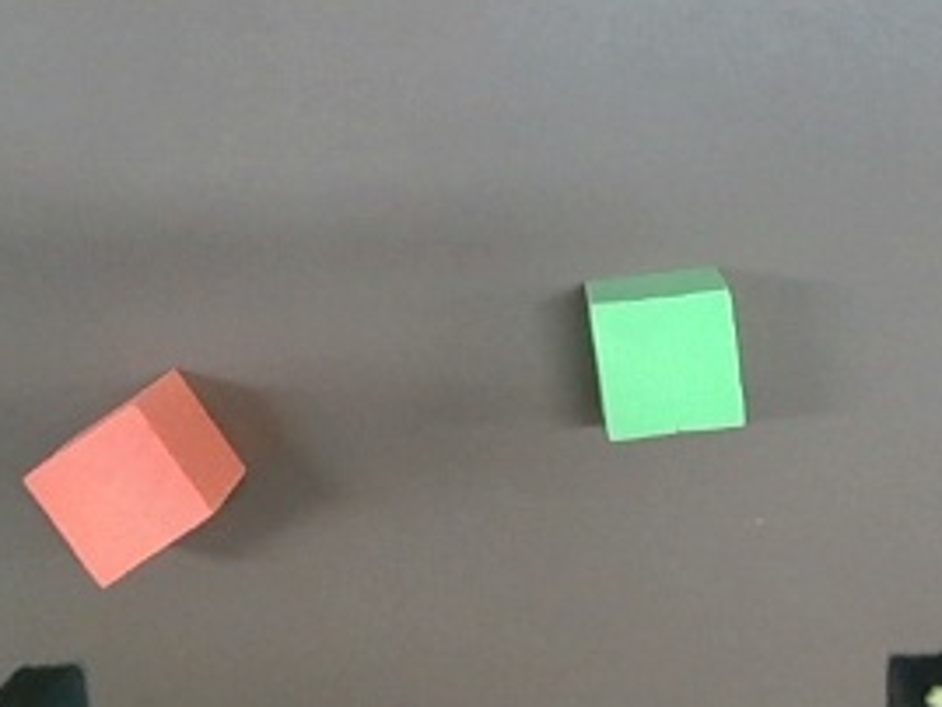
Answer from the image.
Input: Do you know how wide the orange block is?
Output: roughly 7.7 cm
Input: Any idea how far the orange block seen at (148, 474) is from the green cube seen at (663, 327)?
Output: About 22.9 cm apart.
